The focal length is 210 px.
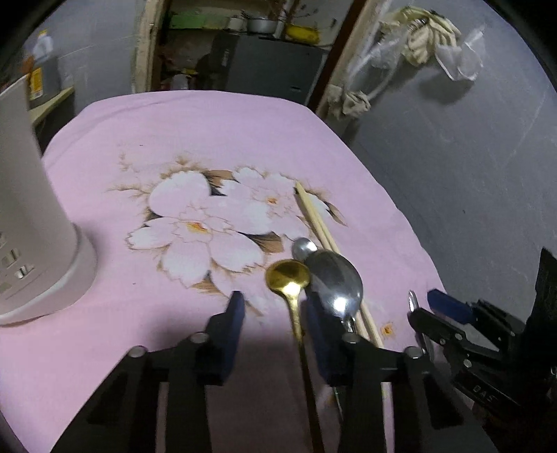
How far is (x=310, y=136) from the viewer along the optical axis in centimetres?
29.9

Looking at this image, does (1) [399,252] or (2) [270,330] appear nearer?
(2) [270,330]

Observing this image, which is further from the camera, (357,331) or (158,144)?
(158,144)

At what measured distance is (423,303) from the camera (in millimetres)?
165

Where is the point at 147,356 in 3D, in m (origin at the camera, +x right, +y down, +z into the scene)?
(-0.050, 0.044, 0.064)

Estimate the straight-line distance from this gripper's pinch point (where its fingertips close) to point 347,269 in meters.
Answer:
0.052

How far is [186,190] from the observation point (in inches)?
6.31

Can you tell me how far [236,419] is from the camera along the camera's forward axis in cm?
8.4

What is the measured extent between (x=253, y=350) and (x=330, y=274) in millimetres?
67

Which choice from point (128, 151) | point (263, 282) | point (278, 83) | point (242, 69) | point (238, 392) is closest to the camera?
point (238, 392)

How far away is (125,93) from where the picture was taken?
15.90 inches

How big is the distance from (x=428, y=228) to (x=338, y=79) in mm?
651

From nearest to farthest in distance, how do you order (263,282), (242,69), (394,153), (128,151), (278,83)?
1. (263,282)
2. (128,151)
3. (394,153)
4. (242,69)
5. (278,83)

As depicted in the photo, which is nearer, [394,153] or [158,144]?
[158,144]

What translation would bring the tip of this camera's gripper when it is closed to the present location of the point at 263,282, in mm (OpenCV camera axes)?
(-7, -9, 5)

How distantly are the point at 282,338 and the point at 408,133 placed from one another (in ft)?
2.544

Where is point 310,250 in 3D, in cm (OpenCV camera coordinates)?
(2.6, 0.5, 15.5)

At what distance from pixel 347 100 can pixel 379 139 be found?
205mm

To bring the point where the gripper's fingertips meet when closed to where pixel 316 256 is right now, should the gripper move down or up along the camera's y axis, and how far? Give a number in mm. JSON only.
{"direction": "up", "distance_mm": 25}

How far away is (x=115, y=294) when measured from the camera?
0.339 feet

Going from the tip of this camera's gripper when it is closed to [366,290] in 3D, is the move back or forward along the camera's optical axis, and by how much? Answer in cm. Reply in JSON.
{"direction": "forward", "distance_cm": 2.6}

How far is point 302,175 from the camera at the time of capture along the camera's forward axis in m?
0.228

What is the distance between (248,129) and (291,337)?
248mm

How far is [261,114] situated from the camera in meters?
0.296

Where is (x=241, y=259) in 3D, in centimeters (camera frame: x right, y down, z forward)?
(-2.3, 1.1, 14.1)

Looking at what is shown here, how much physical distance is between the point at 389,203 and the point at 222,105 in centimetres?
28.9

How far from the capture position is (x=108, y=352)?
82 mm
